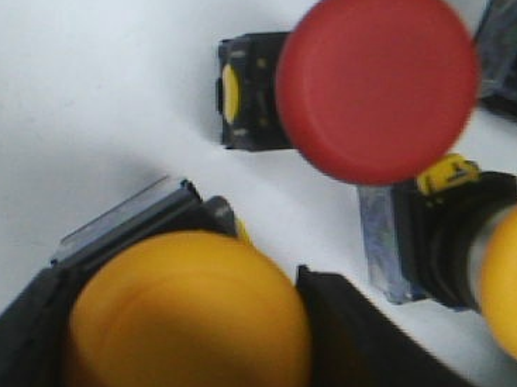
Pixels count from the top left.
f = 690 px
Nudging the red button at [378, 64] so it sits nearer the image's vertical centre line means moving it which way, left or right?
Left.
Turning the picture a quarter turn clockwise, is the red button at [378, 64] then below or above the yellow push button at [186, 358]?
Below.
